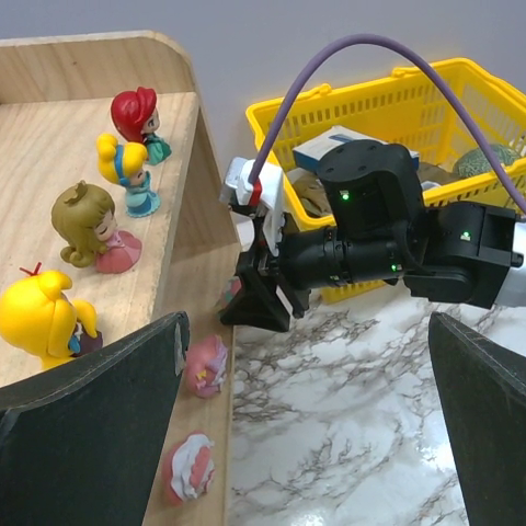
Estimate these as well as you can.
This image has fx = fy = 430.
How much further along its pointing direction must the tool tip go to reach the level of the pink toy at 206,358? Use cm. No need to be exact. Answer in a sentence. The axial distance from the jaws to the pink toy at 206,358 is 11 cm.
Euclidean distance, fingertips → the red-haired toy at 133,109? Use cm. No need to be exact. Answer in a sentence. The distance separating the red-haired toy at 133,109 from the fingertips is 25 cm.
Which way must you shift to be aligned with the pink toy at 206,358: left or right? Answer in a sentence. Relative to my fingers, the pink toy at 206,358 is on my left.
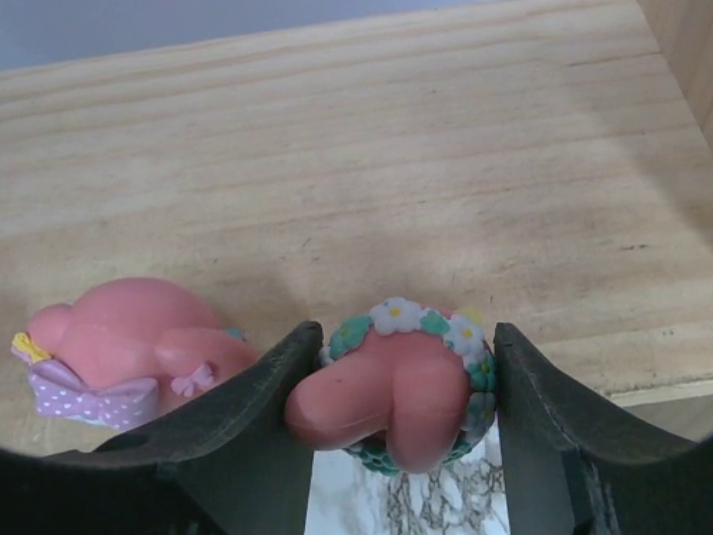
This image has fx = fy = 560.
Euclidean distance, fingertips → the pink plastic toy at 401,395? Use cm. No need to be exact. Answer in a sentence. The distance separating the pink plastic toy at 401,395 from the fingertips is 4 cm.
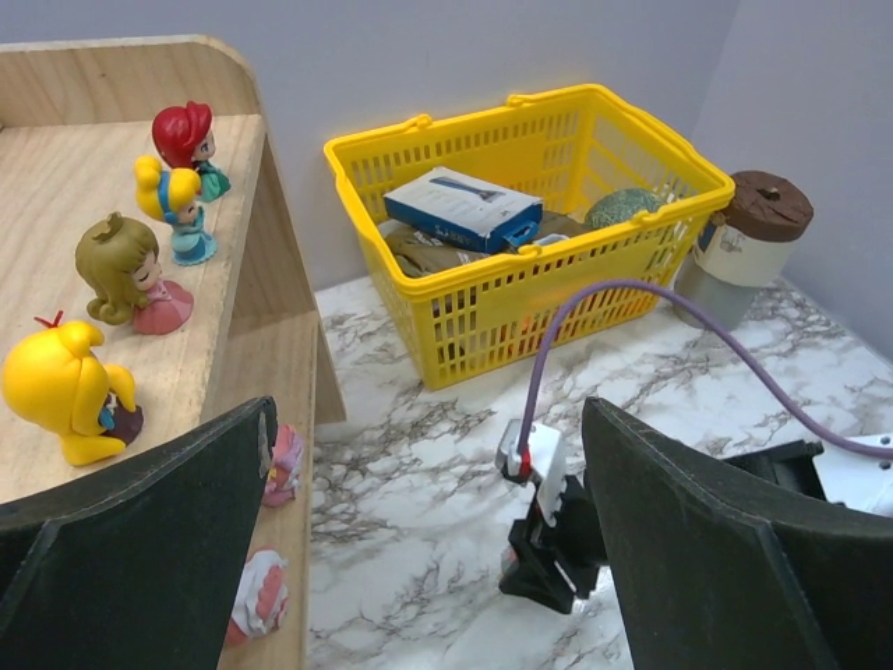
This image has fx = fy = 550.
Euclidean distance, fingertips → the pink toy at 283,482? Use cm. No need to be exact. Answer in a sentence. The distance separating the pink toy at 283,482 from the fingertips is 30 cm.
